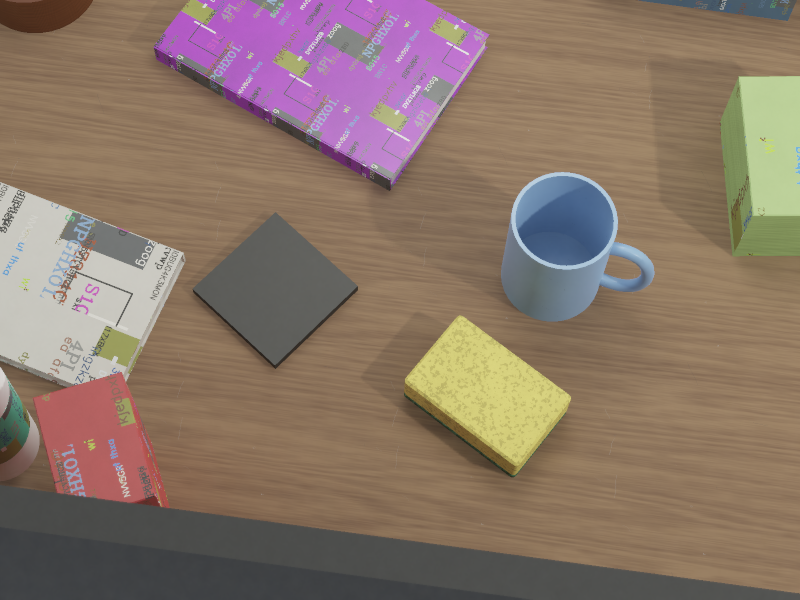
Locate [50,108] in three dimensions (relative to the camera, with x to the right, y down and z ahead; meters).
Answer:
(-0.287, -0.157, 1.381)

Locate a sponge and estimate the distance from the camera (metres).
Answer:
(486, 396), 1.258 metres

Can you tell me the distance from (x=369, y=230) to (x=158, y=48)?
0.23 metres

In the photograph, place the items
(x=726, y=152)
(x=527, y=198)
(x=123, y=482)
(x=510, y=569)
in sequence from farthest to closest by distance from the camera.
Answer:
(x=726, y=152) → (x=527, y=198) → (x=123, y=482) → (x=510, y=569)

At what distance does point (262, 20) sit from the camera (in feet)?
4.56

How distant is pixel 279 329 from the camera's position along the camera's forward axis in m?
1.30

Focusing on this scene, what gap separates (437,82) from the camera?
137.1 cm

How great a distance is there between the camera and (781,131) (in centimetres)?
129.5

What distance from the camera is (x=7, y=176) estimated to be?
135.7cm

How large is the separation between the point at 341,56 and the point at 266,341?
250 millimetres

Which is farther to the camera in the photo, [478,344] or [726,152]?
[726,152]

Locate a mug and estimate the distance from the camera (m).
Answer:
[565, 237], 1.341 m

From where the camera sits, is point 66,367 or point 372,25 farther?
point 372,25

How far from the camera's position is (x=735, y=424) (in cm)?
129.0

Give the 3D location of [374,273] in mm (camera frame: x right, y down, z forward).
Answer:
(-20, -21, 1331)

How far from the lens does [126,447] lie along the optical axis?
1103mm

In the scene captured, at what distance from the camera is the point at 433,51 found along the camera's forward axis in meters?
1.38

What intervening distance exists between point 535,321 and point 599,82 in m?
0.22

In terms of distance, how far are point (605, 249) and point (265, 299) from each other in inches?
10.68
